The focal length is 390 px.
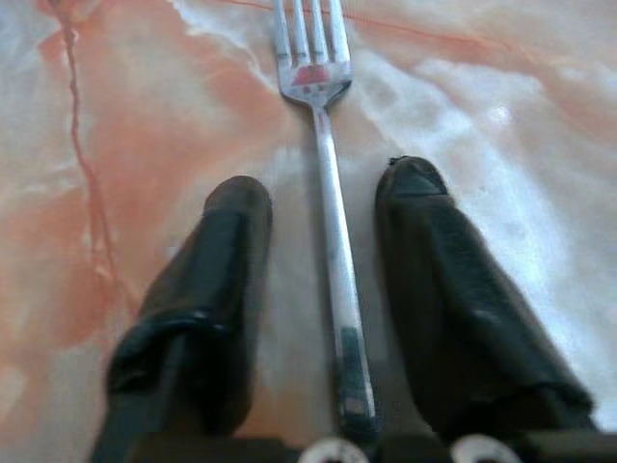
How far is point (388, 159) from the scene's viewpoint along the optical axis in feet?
0.363

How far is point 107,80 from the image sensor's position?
0.446ft

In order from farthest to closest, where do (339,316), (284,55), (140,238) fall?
(284,55) → (140,238) → (339,316)

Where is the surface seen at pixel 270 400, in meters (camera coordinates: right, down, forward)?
(-0.008, 0.036, 0.081)

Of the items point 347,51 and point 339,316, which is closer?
point 339,316

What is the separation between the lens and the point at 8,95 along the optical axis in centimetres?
13.7

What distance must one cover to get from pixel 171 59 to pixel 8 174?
0.064 metres

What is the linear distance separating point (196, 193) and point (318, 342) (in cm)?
5.7

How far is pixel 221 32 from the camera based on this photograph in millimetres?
142

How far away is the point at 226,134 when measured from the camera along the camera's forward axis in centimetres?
12.2

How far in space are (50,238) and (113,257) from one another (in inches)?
0.82

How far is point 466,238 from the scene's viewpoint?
7.9 centimetres

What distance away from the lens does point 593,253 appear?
9.3cm

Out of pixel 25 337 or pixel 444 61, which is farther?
pixel 444 61

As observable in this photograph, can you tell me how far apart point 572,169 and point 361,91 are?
0.064 metres

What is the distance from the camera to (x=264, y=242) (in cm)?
9.6

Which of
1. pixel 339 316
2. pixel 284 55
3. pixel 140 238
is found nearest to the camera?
pixel 339 316

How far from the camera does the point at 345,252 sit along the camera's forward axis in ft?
0.308

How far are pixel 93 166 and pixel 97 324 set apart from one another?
51 mm

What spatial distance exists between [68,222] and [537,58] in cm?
15.2

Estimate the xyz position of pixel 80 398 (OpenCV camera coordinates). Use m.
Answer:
(-0.051, 0.039, 0.087)

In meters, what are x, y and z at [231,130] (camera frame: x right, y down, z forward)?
(-0.024, -0.030, 0.123)

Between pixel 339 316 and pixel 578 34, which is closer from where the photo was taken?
pixel 339 316
